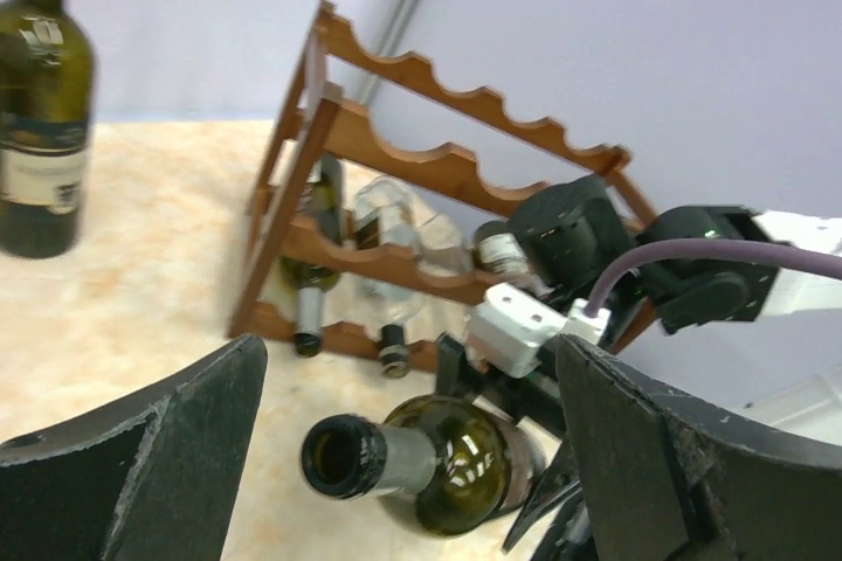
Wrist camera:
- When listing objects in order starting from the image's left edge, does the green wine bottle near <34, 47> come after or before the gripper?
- before
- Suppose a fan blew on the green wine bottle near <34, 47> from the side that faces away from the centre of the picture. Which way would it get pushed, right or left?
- right
